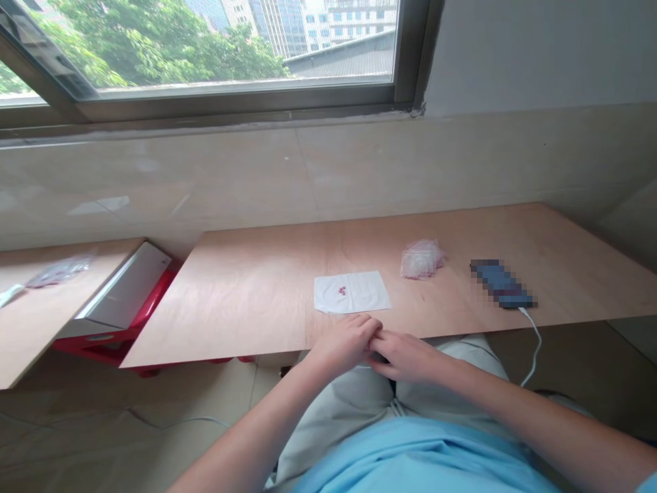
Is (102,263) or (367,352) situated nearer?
(367,352)

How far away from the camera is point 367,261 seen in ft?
2.00

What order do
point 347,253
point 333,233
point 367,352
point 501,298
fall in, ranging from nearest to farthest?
1. point 367,352
2. point 501,298
3. point 347,253
4. point 333,233

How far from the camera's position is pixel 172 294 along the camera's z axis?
24.41 inches

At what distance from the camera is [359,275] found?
0.58m

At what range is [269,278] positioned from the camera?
2.025ft

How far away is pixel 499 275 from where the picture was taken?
50.1 cm

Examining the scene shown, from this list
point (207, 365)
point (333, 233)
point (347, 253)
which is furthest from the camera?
point (207, 365)

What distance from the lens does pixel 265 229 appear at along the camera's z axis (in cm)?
78.8

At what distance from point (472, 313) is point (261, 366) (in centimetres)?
95.3

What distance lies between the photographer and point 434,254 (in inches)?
22.08

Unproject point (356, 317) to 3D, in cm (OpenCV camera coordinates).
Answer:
(5.3, 16.9, 39.6)

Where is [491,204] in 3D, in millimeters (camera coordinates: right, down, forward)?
(549, -187, 694)

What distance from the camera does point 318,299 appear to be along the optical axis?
53.8 centimetres

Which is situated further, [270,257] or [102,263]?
[102,263]

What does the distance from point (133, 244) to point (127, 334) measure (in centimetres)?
37.4

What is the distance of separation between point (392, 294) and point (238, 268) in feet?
1.42

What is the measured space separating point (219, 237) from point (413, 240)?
2.046 ft

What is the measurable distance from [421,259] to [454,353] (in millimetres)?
279

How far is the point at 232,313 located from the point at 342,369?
12.89 inches

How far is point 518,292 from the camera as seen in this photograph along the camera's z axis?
45.6cm

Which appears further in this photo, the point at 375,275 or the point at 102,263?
the point at 102,263

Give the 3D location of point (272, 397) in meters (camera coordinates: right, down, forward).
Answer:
(-0.073, 0.269, 0.306)
